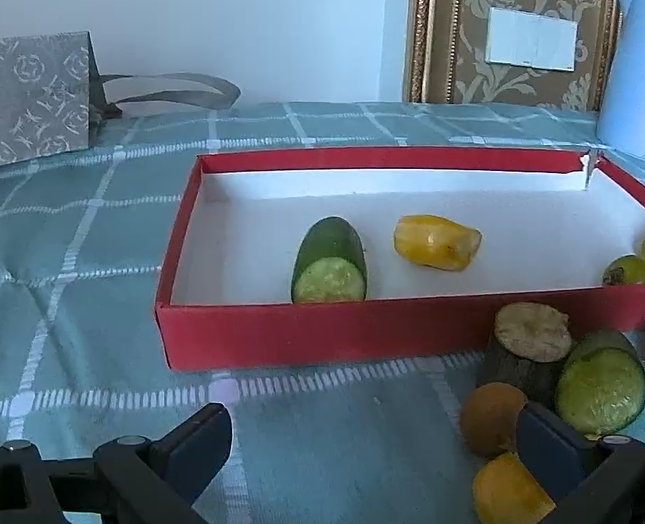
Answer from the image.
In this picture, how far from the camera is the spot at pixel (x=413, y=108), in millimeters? 643 mm
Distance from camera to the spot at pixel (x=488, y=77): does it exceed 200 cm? no
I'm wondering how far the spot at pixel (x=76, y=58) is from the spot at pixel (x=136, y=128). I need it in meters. 0.122 m
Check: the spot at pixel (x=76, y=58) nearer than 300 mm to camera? no
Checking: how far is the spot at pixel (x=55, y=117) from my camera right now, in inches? 17.5 in
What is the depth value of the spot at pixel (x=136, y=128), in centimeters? 53.7 cm
